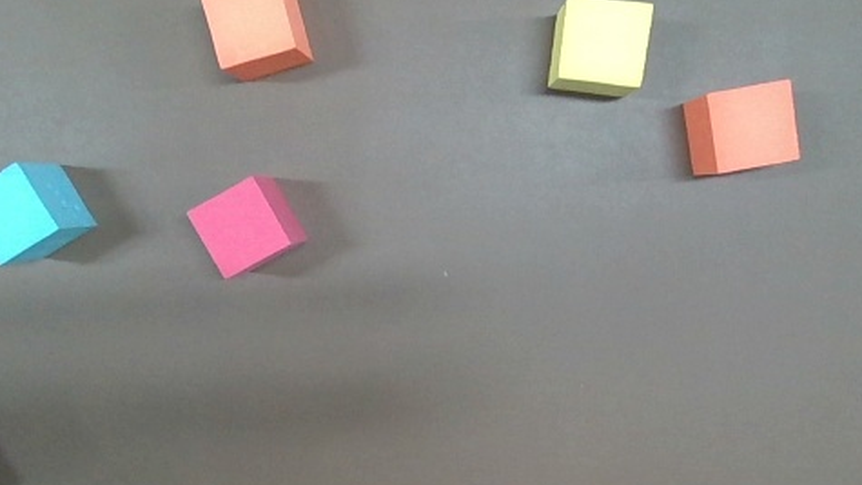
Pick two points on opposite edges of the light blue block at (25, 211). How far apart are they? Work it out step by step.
Actual span ≈ 7.2 cm
Endpoints: (1, 171), (51, 253)
Span in the image = √((51 − 1)² + (253 − 171)²) = 96 px
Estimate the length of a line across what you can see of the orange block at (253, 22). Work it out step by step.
Actual span ≈ 6.6 cm
Endpoints: (211, 35), (298, 10)
Span in the image = √((298 − 211)² + (35 − 10)²) = 91 px
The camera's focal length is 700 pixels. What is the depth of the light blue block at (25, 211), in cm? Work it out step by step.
Depth = focal length × actual span ÷ span in the image = 700 × 7.2 ÷ 96 = 52.5 cm
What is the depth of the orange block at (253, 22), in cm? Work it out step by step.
Depth = focal length × actual span ÷ span in the image = 700 × 6.6 ÷ 91 = 50.8 cm
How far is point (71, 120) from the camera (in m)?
0.583
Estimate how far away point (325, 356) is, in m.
0.609
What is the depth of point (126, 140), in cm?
58.5
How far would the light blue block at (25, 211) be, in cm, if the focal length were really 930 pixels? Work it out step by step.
Depth = focal length × actual span ÷ span in the image = 930 × 7.2 ÷ 96 = 69.8 cm
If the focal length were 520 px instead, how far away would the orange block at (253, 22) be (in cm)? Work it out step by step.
Depth = focal length × actual span ÷ span in the image = 520 × 6.6 ÷ 91 = 37.7 cm
